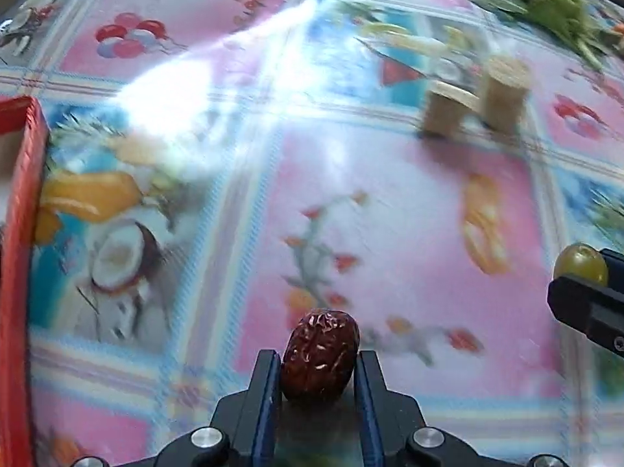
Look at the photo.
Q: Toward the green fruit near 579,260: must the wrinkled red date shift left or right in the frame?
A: Right.
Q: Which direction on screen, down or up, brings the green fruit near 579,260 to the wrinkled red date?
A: Down.
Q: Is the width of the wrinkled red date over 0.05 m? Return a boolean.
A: False
